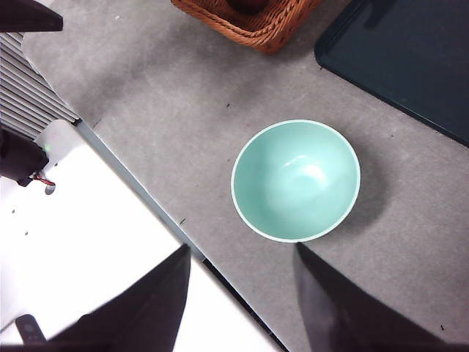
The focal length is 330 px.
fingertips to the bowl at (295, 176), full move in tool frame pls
Right 2.4 inches, then down 2.4 inches, then forward 9.2 inches
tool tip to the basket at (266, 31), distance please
12.2 inches
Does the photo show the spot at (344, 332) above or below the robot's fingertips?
Below
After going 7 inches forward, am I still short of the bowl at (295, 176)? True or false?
True
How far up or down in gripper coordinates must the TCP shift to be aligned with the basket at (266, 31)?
Up 3.5 inches
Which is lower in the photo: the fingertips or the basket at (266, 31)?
The fingertips
